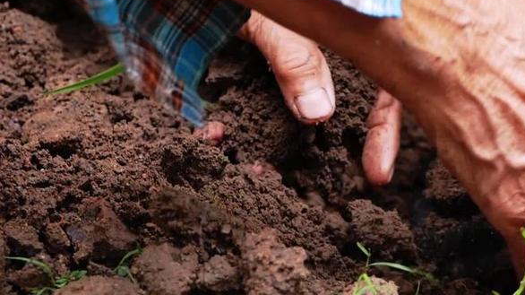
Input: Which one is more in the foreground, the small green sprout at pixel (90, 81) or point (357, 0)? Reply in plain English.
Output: Pretty sure it's point (357, 0).
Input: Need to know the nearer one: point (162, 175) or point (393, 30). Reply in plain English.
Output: It's point (393, 30).
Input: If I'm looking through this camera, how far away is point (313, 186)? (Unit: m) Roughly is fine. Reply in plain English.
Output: Somewhere near 0.76 meters.
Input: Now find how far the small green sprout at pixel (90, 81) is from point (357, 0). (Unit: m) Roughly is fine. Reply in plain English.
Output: Somewhere around 0.16 meters.
